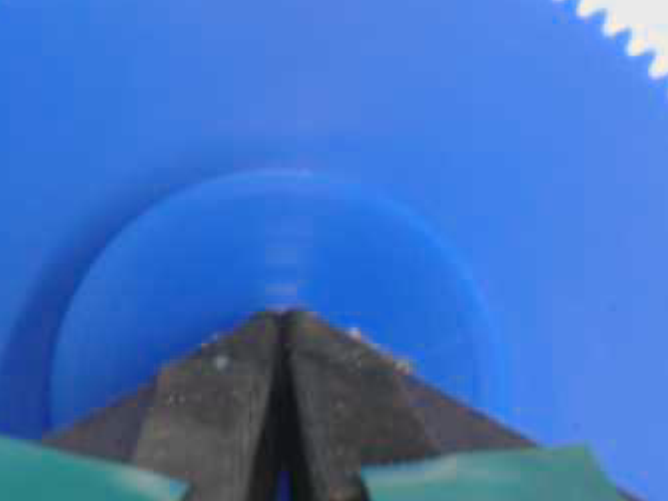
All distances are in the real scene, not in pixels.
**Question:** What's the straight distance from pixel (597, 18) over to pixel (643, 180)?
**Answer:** approx. 2.1 centimeters

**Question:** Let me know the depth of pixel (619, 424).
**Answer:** approx. 16.2 centimeters

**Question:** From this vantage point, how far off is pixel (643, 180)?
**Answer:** approx. 16.5 centimeters

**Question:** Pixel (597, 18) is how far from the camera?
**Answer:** approx. 16.6 centimeters

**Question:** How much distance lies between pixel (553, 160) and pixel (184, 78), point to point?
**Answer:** approx. 4.8 centimeters

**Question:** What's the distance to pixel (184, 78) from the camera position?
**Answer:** approx. 16.3 centimeters

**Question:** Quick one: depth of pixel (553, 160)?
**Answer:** approx. 16.5 centimeters

